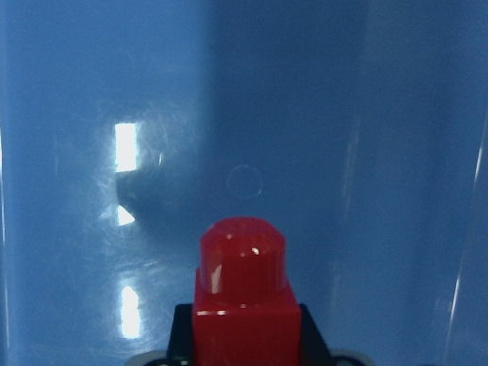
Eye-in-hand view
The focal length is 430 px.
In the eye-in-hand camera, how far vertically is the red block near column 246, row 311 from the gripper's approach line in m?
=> 0.022 m up
